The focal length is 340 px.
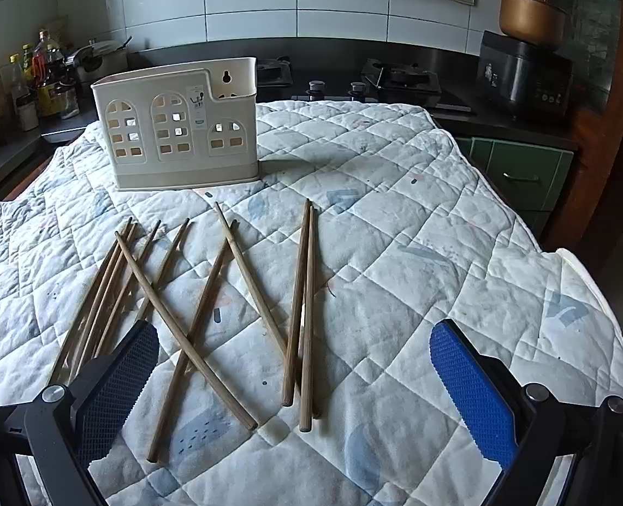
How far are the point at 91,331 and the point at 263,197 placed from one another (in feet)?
0.763

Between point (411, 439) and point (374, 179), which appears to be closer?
point (411, 439)

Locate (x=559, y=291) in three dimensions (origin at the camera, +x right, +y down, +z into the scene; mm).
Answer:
(235, 41, 254)

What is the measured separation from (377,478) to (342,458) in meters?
0.025

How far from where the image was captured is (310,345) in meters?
0.224

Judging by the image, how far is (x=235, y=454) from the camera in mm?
168

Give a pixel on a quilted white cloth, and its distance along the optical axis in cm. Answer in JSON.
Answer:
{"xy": [401, 239], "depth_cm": 32.5}

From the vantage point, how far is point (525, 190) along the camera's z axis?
32.97 inches

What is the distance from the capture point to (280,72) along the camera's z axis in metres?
0.853

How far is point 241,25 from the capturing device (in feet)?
3.221

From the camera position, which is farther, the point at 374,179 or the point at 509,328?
the point at 374,179

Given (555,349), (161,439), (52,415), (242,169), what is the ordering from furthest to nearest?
(242,169)
(555,349)
(161,439)
(52,415)

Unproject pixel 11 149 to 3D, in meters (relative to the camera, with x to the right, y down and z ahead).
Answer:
(-0.806, -0.264, 0.600)

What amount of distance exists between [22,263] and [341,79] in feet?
3.203

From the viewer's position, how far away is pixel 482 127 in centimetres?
72.5

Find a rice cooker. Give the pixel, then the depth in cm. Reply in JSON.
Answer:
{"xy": [523, 76], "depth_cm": 69.9}

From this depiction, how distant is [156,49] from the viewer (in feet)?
3.211

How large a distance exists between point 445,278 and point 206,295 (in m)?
0.205

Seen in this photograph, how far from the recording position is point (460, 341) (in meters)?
0.095

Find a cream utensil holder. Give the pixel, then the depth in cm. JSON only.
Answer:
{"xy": [177, 130], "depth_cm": 34.3}

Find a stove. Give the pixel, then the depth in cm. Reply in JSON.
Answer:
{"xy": [396, 81], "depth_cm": 86.0}
